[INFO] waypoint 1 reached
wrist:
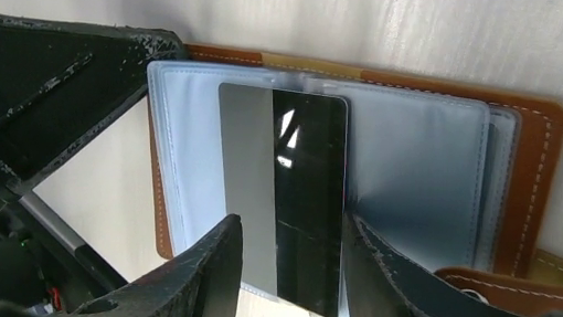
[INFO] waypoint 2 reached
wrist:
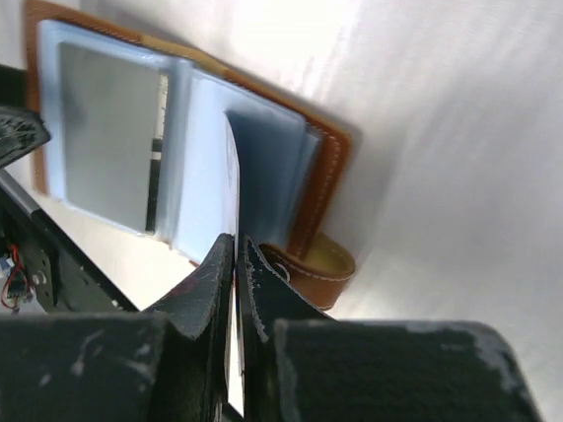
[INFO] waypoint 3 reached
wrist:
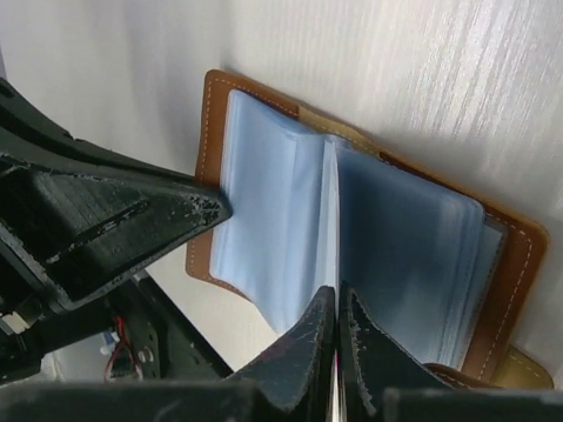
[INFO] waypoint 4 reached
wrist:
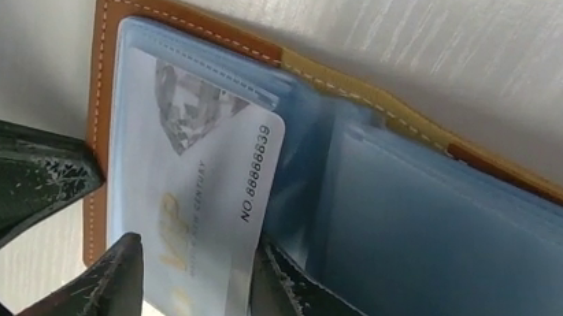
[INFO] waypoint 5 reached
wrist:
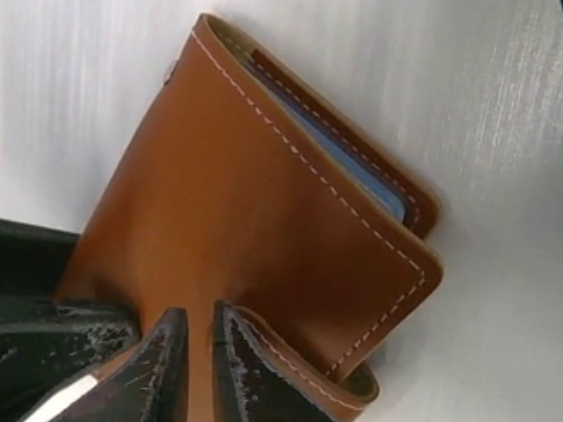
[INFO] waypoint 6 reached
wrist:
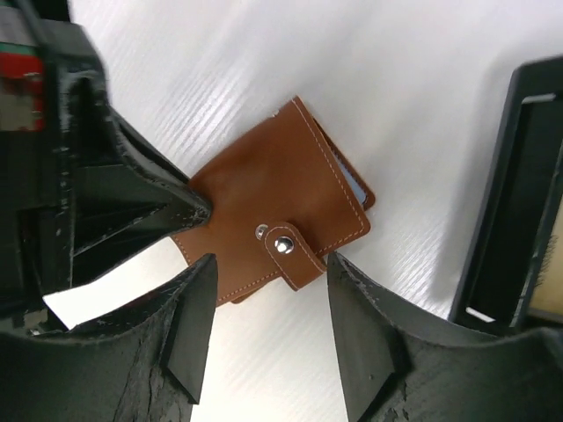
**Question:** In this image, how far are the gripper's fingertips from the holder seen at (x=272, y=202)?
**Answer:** 4.6 cm

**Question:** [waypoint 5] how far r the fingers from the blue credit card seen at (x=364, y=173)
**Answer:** 4.8 cm

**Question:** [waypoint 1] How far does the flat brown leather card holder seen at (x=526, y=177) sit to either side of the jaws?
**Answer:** Right by 6.3 cm

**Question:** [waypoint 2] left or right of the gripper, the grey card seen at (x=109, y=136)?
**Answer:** Left

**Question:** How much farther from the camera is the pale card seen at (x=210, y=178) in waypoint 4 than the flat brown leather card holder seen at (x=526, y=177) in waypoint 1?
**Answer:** 2.1 cm

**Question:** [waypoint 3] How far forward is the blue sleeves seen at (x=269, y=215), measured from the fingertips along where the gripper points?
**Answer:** 4.8 cm

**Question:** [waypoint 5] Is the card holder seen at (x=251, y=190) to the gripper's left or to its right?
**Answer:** Right

